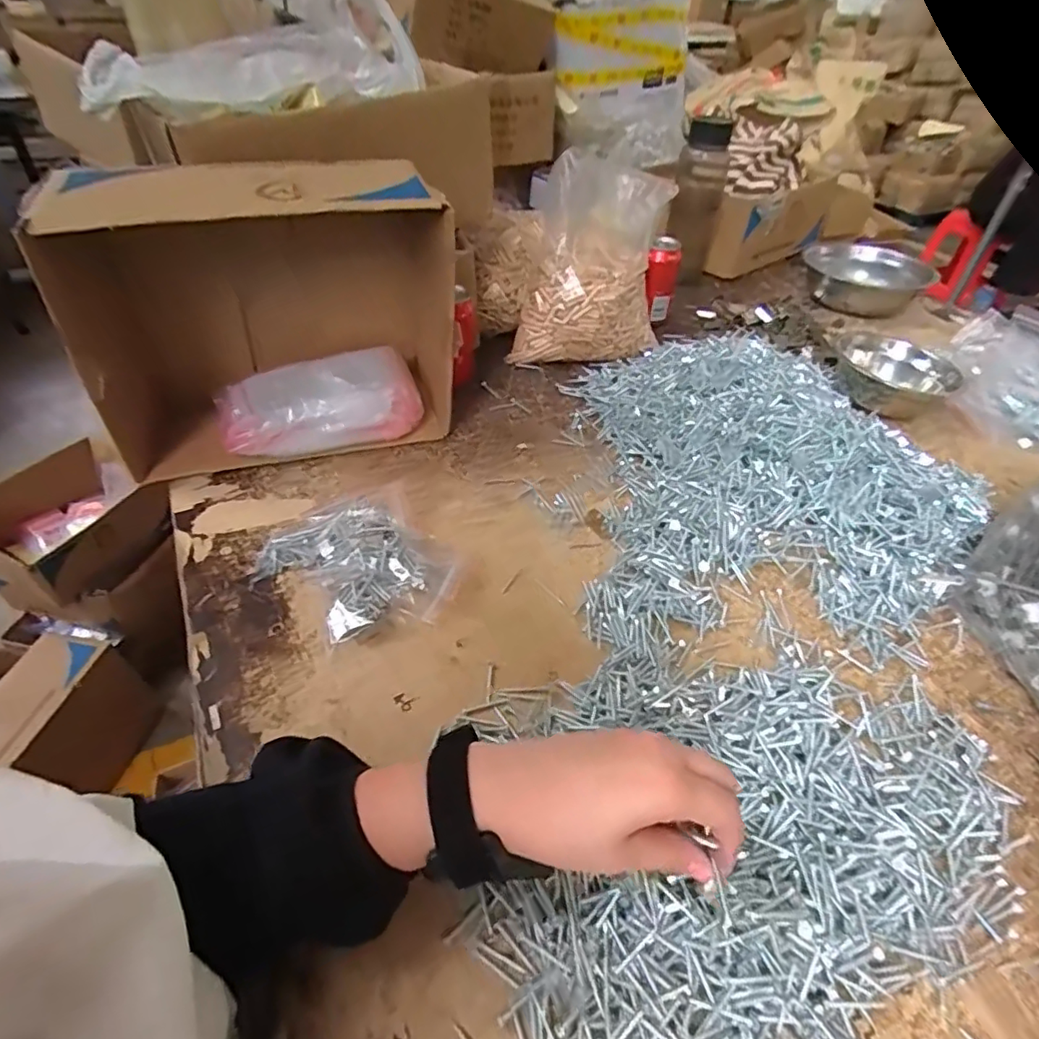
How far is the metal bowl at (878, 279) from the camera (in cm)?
99.6
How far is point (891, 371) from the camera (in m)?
0.726
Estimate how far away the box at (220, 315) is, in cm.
56.3
